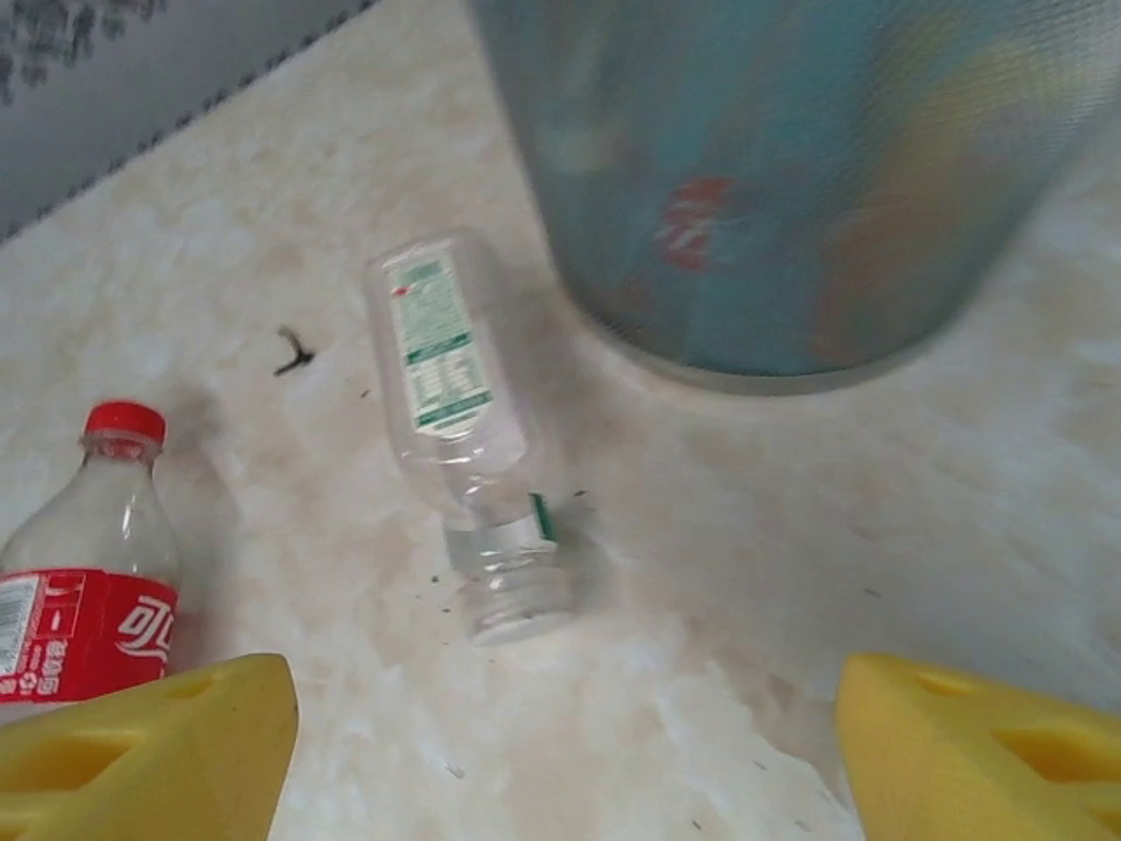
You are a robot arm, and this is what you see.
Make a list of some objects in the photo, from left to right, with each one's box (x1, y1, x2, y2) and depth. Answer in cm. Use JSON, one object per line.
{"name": "clear plastic bottle", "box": [0, 401, 180, 720], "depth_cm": 24.5}
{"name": "clear plastic bottle", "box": [366, 230, 575, 645], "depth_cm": 26.5}

